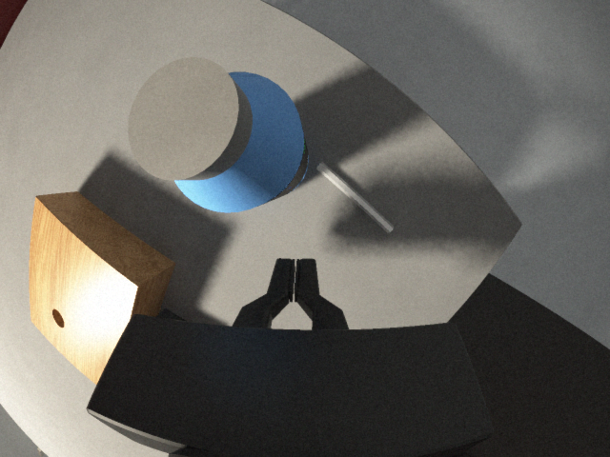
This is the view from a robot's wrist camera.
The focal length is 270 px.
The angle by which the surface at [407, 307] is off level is 0 deg.
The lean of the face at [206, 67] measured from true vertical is 90 deg.
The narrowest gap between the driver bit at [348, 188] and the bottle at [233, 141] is 0.5 cm.
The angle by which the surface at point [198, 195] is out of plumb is 29 deg.
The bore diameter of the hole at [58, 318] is 1.8 cm.
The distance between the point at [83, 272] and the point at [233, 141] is 17.3 cm.
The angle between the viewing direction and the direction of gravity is 10 deg.
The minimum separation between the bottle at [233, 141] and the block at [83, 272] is 8.1 cm.
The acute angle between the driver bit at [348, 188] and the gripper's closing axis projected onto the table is 41 deg.
